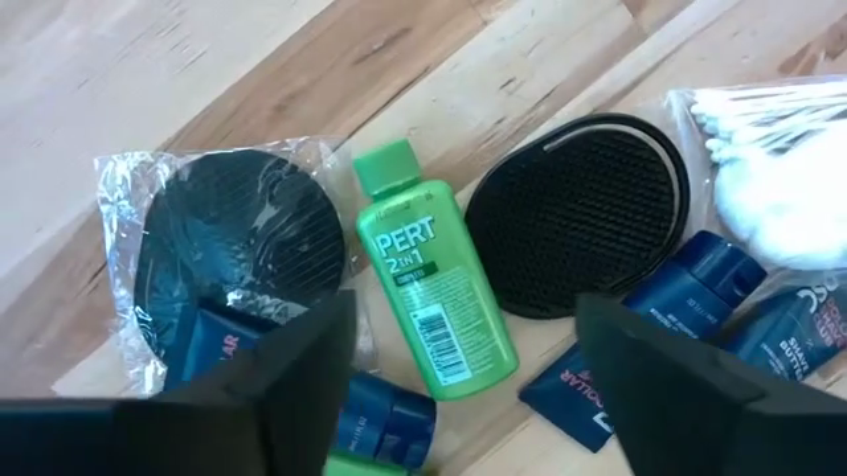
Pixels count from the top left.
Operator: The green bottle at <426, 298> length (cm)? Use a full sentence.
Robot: The real-world length of the green bottle at <426, 298> comes to approximately 9.6 centimetres.
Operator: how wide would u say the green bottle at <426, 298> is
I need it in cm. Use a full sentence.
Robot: The estimated width of the green bottle at <426, 298> is 3.6 centimetres.
